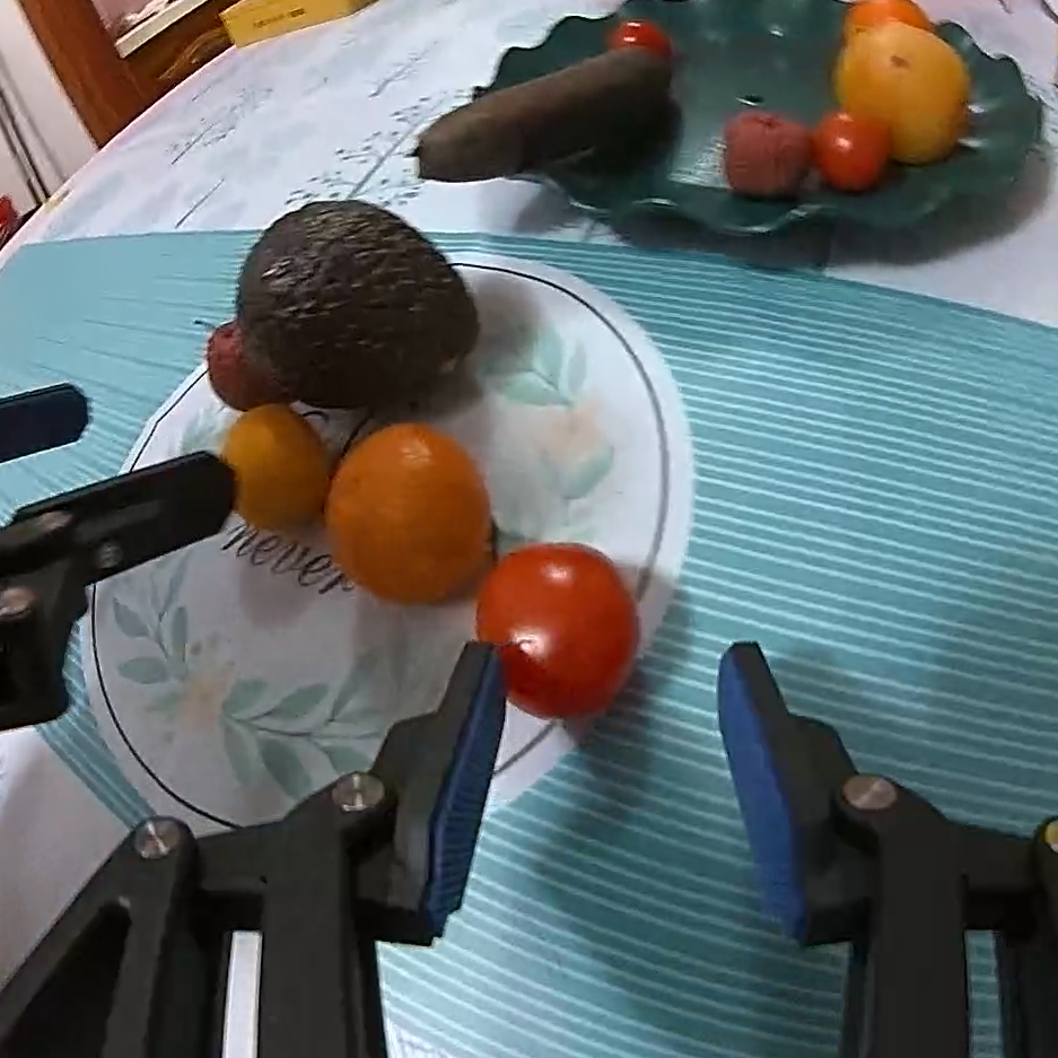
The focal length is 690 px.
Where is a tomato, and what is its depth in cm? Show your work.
Pixel: (558, 629)
Edge pixels: (557, 543), (557, 719)
Size in pixels = 719 − 543 = 176 px
True size ≈ 3.5 cm
Depth = focal length × true size ÷ size in pixels = 690 × 3.5 ÷ 176 = 13.7 cm
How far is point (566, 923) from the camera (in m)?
0.117
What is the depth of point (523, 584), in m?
0.132
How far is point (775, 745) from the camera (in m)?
0.090
